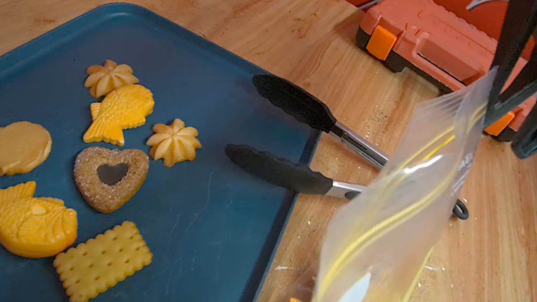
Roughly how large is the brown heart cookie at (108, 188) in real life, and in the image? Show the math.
Actual size ≈ 4.6 cm
Opposite edges: (107, 212), (112, 150)
Apparent size = √((112 − 107)² + (212 − 150)²) = 62 px
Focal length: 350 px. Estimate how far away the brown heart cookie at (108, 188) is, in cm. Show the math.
Distance = focal length × actual size ÷ apparent size = 350 × 4.6 ÷ 62 = 26.0 cm
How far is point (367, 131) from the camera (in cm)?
41.5
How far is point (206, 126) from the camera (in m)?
0.330
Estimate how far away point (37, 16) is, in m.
0.354
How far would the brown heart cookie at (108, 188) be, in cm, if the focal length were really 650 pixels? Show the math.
Distance = focal length × actual size ÷ apparent size = 650 × 4.6 ÷ 62 = 48.2 cm
